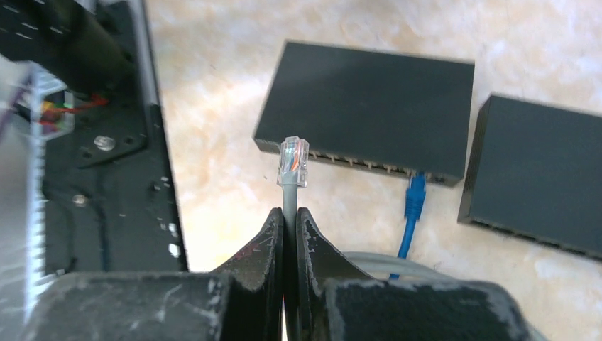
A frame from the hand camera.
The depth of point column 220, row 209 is ten inches.
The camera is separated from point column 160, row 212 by ten inches.
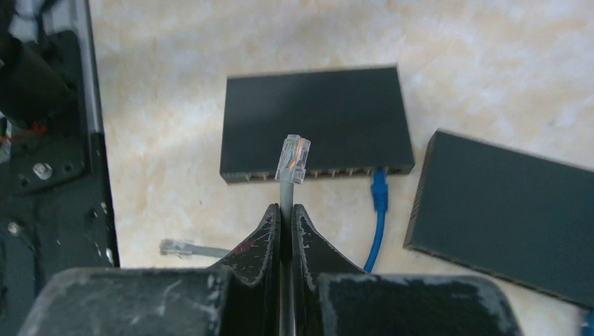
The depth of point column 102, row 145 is twelve inches.
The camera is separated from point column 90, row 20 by fifteen inches.
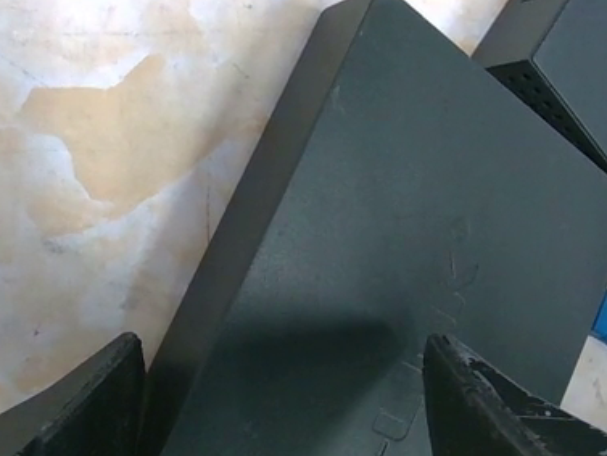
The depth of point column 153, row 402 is six inches.
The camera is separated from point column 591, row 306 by seven inches.
